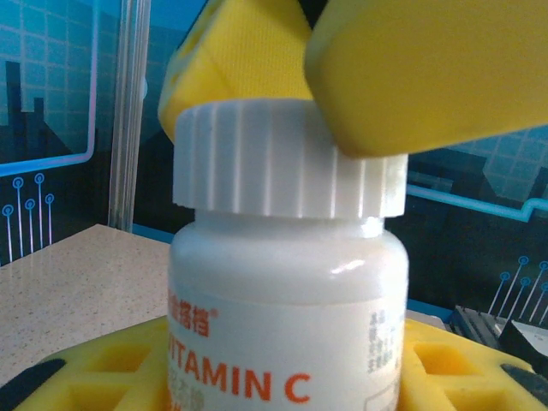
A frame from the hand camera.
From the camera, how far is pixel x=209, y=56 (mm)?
76mm.

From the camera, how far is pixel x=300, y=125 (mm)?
43mm.

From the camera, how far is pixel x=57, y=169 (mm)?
561mm.

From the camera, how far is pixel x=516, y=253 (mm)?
605mm.

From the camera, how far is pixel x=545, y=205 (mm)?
577mm.

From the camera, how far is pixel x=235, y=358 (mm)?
46mm.

